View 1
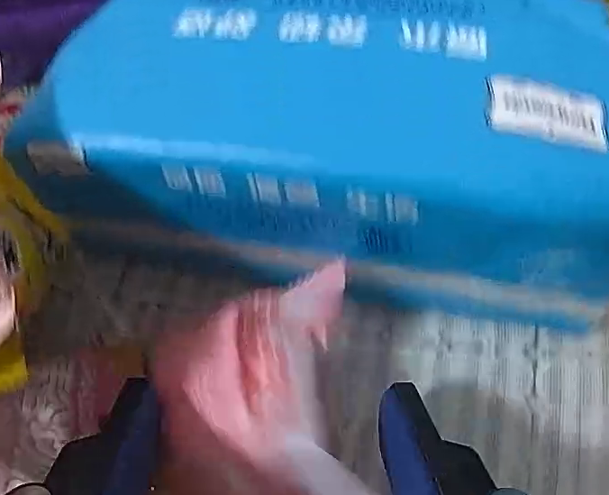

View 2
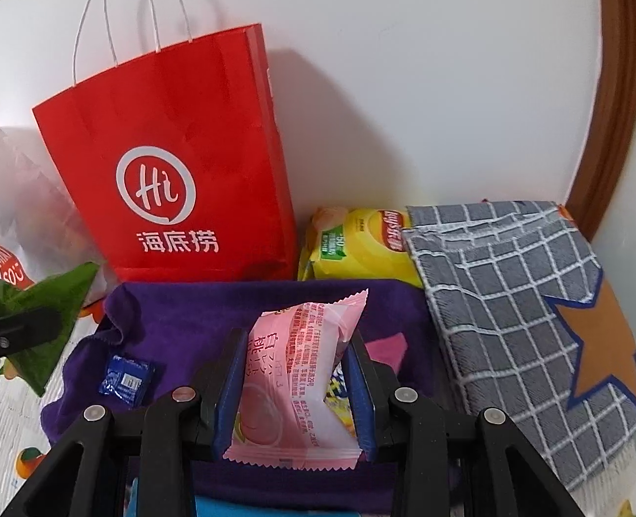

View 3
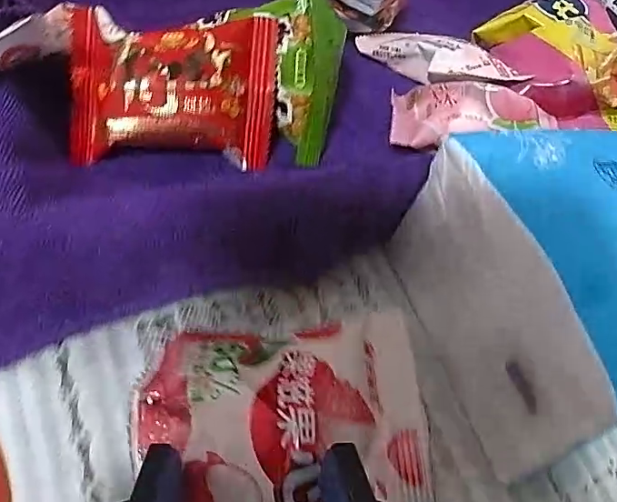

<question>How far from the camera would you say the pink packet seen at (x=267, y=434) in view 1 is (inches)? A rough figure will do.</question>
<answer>4 inches.</answer>
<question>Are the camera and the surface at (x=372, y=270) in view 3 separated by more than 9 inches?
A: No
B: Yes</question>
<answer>A</answer>
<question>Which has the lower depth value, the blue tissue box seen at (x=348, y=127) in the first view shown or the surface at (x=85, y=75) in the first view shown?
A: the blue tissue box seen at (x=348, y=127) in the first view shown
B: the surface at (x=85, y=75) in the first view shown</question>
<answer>A</answer>
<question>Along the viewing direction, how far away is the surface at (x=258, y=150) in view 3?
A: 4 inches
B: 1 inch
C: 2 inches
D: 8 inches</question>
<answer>D</answer>
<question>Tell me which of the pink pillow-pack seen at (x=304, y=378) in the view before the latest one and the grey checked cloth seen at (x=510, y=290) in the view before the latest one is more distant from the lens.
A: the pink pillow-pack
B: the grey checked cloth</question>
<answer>B</answer>
